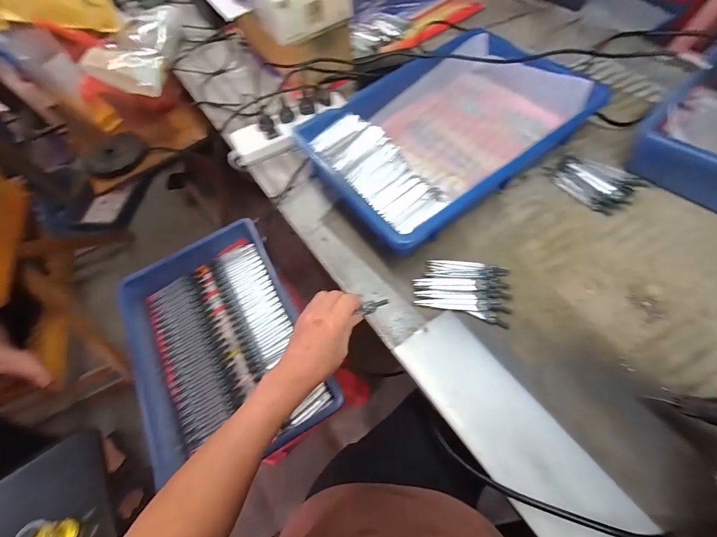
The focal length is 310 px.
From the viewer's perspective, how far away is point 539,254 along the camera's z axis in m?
0.436

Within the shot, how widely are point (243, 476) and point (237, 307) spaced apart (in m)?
0.388

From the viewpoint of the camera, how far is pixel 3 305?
68.7 centimetres

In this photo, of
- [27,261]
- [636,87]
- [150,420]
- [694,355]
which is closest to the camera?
[694,355]

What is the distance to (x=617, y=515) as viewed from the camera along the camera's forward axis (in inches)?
11.27

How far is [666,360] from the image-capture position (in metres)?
0.350

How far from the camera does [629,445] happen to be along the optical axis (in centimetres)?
31.7

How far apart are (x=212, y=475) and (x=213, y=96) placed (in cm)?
72.7

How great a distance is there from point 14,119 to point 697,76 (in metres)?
2.203

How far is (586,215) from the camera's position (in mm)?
451

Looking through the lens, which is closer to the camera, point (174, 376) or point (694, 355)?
point (694, 355)

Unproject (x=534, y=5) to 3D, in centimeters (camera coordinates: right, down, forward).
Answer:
(38.3, -57.4, 66.8)

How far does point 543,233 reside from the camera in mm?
450

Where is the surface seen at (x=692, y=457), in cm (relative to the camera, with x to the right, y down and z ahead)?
(33.6, 19.0, 30.9)

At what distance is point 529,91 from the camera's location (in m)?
0.544

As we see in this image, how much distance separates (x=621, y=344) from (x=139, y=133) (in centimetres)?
108.0

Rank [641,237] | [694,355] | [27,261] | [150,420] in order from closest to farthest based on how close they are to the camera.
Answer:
[694,355] < [641,237] < [150,420] < [27,261]

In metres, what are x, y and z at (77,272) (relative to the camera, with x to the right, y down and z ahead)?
(-1.096, 0.014, 1.197)

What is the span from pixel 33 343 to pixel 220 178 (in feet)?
2.086

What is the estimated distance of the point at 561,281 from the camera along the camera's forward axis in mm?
419

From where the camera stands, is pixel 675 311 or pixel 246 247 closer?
pixel 675 311

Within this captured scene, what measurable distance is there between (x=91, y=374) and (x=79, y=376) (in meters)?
0.029
